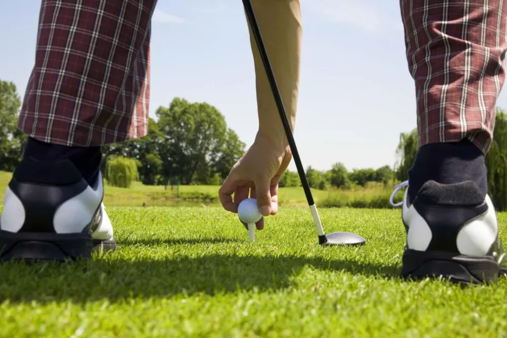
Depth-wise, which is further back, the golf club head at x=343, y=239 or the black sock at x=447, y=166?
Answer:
Of the two, the golf club head at x=343, y=239 and the black sock at x=447, y=166, the farther is the golf club head.
